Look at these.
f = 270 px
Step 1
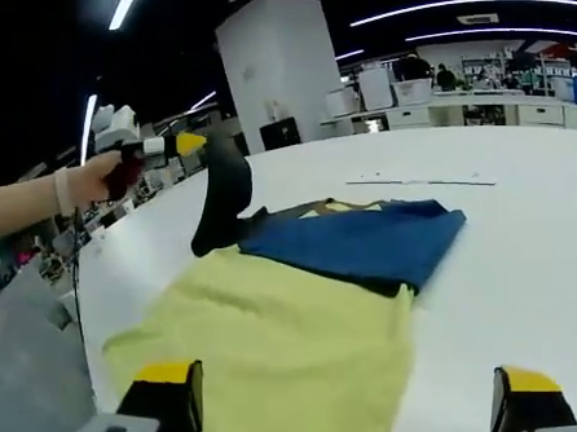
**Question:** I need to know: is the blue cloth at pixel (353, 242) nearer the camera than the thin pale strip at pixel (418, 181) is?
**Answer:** Yes.

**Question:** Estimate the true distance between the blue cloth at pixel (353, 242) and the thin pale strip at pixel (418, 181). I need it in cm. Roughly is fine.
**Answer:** 23

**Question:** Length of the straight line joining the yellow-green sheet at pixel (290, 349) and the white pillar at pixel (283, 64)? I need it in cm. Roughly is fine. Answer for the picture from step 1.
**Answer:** 303

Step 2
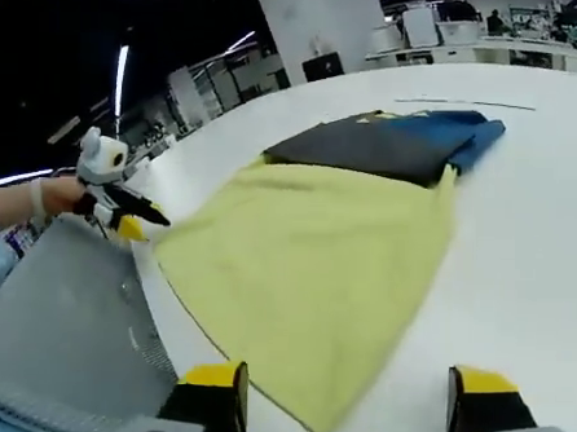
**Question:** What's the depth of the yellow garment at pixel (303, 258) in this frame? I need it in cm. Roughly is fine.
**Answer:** 21

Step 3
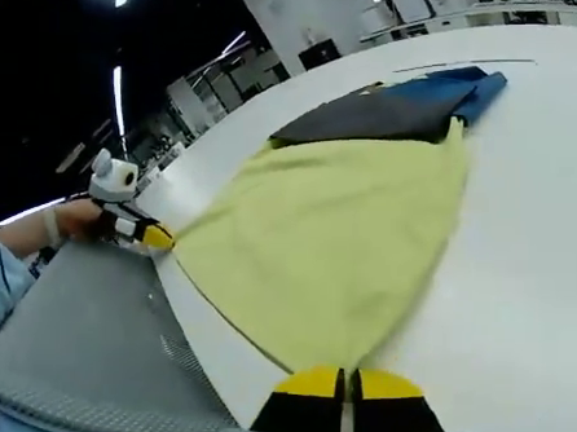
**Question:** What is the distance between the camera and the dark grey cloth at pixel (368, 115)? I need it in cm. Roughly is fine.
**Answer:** 30

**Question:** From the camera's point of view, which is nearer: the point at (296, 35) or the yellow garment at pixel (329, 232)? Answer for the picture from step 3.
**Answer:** yellow garment at pixel (329, 232)

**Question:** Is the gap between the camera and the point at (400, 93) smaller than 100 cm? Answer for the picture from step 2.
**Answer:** Yes.

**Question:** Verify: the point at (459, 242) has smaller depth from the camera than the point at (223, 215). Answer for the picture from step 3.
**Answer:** Yes.

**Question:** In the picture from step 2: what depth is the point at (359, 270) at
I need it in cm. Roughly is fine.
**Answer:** 18

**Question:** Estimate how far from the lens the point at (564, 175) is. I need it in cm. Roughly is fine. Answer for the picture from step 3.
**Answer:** 10

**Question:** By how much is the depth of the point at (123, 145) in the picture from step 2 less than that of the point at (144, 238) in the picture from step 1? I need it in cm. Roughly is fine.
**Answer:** 39

